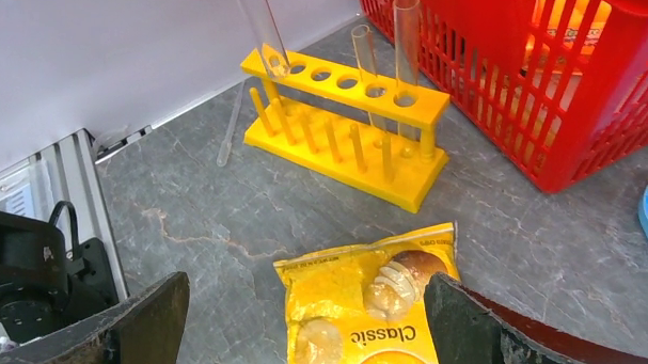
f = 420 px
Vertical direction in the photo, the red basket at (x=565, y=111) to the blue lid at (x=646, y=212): down.
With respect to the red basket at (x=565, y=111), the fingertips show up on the left side of the frame.
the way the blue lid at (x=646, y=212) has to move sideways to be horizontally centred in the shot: left.
